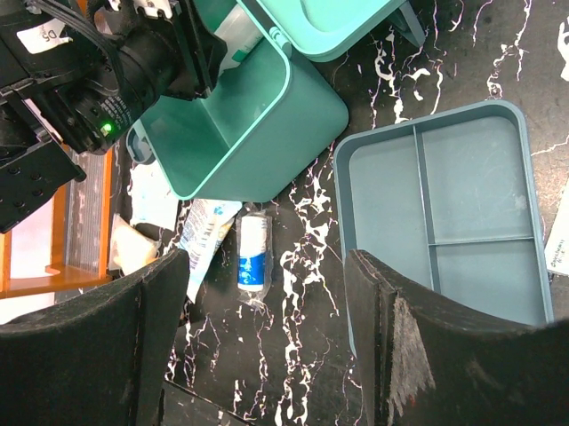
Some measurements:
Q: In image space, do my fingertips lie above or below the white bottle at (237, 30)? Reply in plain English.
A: The fingertips appear below the white bottle at (237, 30) in the 2D image.
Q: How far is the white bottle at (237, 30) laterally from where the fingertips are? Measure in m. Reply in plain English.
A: I'd say 0.040 m to the left.
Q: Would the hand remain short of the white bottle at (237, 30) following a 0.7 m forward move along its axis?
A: No
